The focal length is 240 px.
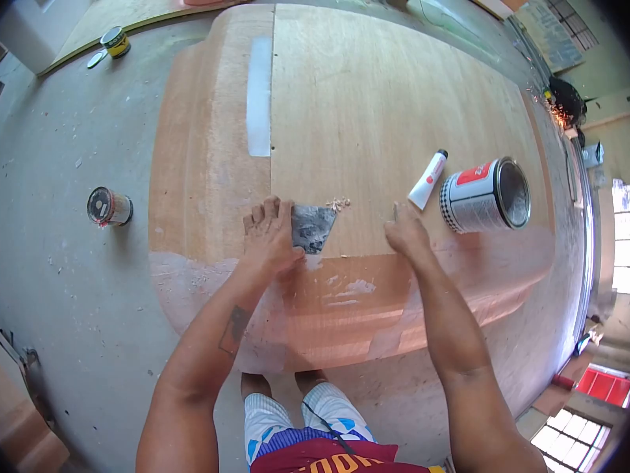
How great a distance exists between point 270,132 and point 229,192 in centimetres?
15.9

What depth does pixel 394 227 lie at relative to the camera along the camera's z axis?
41.9cm

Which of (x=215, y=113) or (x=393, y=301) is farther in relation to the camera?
(x=393, y=301)

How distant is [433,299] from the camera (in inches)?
13.23

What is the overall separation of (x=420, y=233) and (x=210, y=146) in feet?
1.497

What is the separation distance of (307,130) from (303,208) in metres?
0.177

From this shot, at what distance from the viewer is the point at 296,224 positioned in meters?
0.493

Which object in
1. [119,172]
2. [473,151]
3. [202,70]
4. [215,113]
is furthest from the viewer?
[119,172]

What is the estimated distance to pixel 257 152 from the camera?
479mm

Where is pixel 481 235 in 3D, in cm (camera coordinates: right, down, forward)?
(48.9, -0.1, 58.9)

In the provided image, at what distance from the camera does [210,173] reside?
462mm

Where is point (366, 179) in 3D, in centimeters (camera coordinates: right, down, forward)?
(11.7, -12.8, 52.8)

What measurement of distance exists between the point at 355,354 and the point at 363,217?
0.474 m

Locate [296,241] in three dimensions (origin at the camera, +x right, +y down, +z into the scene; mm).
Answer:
(-38, 11, 486)

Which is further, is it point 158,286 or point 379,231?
point 158,286

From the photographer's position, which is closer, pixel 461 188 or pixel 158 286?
pixel 461 188

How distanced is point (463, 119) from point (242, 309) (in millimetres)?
802

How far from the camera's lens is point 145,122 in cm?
95.0

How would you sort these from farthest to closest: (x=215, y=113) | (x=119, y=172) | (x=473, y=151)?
(x=119, y=172), (x=473, y=151), (x=215, y=113)

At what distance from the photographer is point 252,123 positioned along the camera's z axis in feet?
1.566

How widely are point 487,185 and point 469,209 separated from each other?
0.269 feet

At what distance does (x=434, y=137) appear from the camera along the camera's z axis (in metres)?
0.578

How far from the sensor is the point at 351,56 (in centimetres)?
53.0
